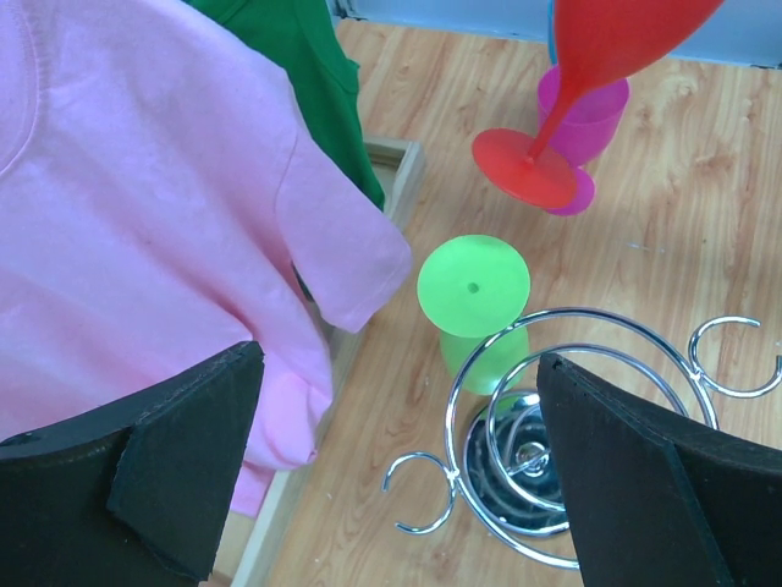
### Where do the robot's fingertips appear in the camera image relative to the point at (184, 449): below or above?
above

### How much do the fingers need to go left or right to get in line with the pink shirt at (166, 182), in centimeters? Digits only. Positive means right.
-13

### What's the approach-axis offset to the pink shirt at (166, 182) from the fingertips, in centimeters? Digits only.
13

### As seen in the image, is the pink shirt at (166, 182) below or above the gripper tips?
above

